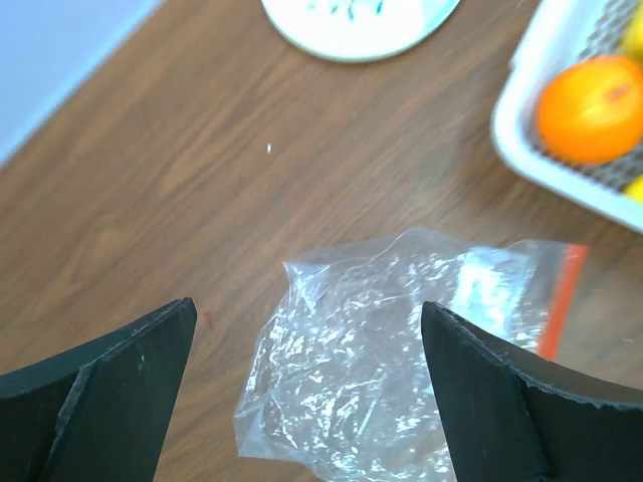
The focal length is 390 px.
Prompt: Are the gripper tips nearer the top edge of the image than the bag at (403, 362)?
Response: Yes.

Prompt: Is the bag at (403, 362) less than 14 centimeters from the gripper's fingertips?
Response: No.

